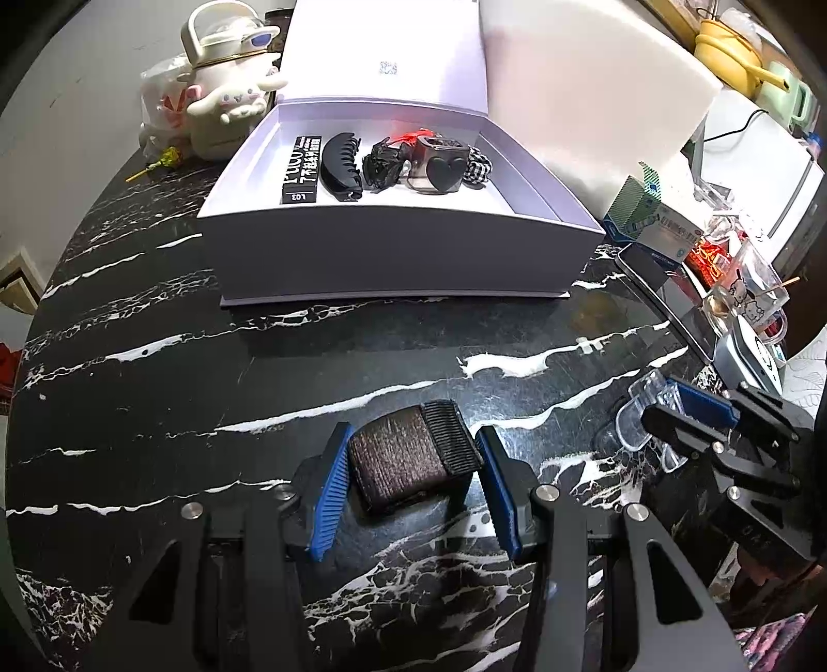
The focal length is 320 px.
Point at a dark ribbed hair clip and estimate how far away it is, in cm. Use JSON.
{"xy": [414, 455], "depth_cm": 8.9}
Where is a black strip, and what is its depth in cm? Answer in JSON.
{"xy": [301, 169], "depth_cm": 20.5}
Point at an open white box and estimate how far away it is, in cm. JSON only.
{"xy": [393, 248], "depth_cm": 14.7}
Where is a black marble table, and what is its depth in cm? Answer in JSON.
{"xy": [207, 362], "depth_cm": 13.4}
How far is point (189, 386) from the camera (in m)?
0.12
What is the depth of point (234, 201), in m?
0.15
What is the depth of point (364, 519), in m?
0.11
